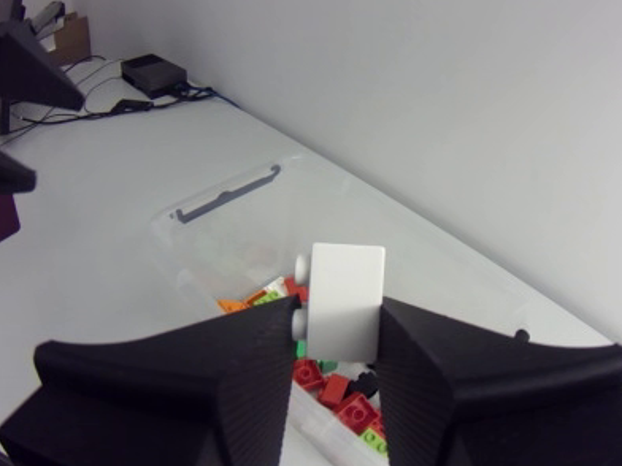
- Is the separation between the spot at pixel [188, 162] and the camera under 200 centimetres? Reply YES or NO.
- YES
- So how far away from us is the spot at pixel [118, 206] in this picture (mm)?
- I'd estimate 540 millimetres.
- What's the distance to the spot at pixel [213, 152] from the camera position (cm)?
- Looks like 68.0 centimetres.
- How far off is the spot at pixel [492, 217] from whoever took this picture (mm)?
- It's roughly 518 millimetres from the lens.
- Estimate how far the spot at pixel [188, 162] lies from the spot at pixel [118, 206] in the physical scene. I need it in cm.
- My estimate is 16.7 centimetres.
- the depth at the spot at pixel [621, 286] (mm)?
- Maybe 392 millimetres.
